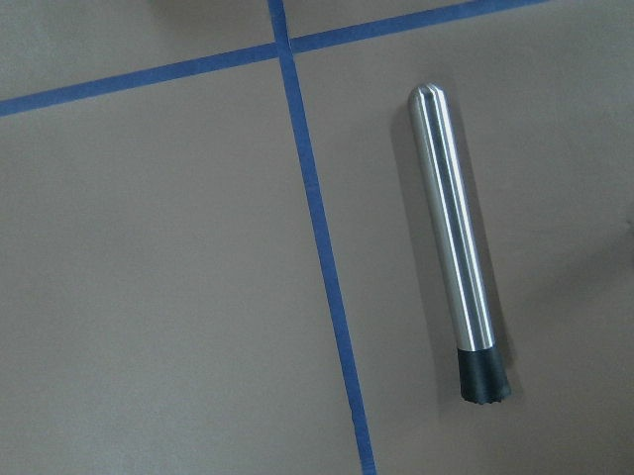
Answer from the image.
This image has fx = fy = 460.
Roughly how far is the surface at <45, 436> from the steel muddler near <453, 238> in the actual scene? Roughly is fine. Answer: approx. 31 cm
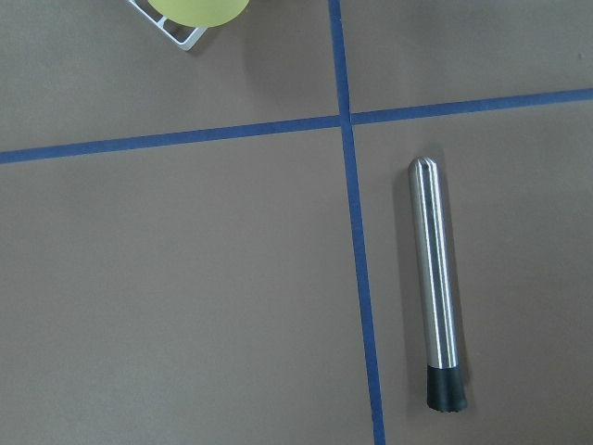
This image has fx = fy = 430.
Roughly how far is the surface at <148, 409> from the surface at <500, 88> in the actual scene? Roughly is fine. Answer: approx. 41 cm
